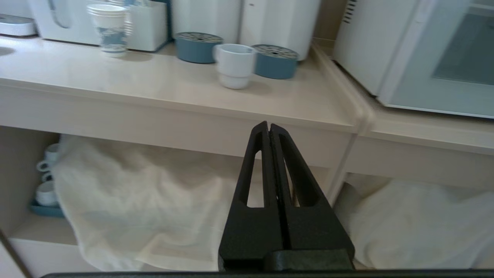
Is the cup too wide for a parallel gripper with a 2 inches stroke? Yes.
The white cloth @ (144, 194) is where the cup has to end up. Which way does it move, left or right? Left.
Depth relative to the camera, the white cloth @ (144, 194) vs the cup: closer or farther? Farther.
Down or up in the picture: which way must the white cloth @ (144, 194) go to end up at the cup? Up.
